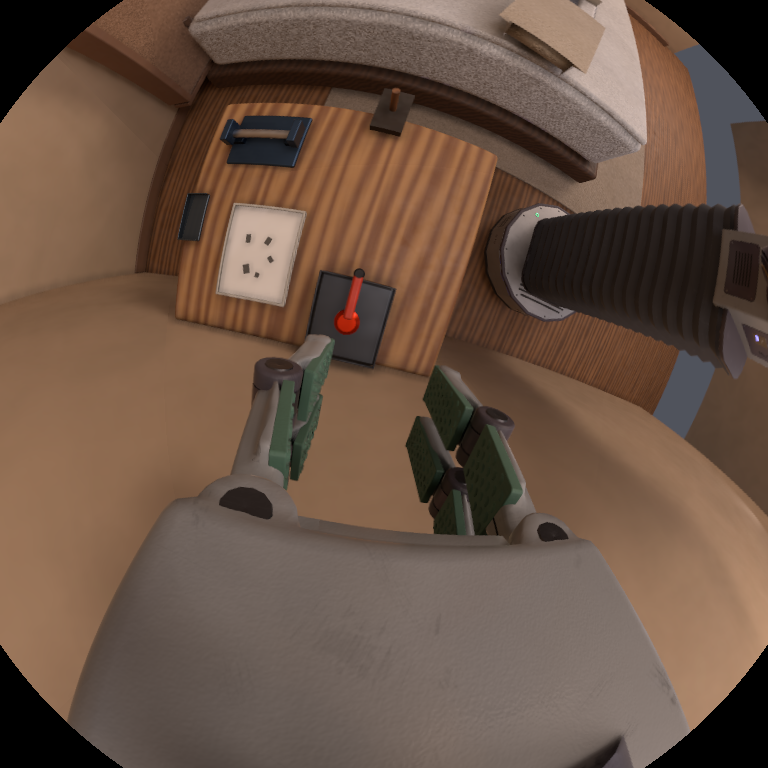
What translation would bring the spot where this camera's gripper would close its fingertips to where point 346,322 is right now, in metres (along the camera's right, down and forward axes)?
(-0.069, -0.134, 0.411)

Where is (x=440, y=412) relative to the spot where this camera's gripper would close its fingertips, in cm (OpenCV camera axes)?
(2.9, -0.1, -1.0)

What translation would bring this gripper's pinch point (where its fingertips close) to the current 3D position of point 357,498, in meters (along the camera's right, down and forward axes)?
(-0.022, 0.103, 0.139)

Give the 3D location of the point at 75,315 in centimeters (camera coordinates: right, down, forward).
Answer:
(-84.7, -18.8, 41.0)

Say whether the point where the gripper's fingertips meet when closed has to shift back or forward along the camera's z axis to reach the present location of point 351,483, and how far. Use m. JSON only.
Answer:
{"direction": "forward", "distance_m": 0.157}

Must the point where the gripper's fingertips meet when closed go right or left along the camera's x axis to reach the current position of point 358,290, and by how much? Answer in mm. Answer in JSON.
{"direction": "left", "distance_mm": 44}

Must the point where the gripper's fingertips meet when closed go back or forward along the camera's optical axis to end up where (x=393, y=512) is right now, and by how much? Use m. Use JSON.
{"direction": "forward", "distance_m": 0.134}

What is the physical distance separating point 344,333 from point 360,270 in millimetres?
130

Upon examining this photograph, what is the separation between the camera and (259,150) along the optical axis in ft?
1.412

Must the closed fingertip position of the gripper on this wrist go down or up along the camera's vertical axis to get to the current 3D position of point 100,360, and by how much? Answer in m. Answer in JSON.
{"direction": "up", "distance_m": 0.054}

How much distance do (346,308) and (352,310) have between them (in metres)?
0.012

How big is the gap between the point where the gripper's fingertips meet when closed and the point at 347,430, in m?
0.260

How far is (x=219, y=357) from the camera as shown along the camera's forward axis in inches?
18.37

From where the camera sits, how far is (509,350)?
151.6cm

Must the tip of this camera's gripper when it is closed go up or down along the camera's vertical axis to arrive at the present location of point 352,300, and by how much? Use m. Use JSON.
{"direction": "up", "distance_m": 0.172}

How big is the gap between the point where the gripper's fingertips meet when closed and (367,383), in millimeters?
425

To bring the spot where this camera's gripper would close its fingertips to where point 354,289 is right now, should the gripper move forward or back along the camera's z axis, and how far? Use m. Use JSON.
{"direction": "forward", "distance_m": 0.378}

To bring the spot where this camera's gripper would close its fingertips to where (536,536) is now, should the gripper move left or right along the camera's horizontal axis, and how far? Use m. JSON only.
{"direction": "right", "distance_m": 0.034}

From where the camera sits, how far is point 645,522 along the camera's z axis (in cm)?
30.5
